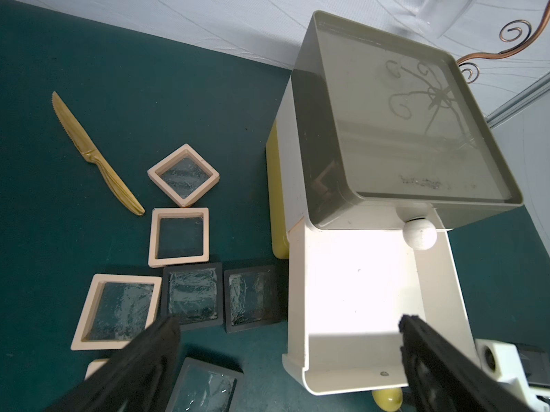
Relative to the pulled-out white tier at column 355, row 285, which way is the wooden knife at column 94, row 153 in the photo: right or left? left
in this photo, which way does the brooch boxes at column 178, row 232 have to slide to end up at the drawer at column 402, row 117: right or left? right
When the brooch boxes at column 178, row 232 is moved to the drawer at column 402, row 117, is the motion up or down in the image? up
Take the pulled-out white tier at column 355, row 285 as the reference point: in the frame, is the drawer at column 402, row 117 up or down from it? up
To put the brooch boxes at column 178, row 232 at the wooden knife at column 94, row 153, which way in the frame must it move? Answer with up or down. up
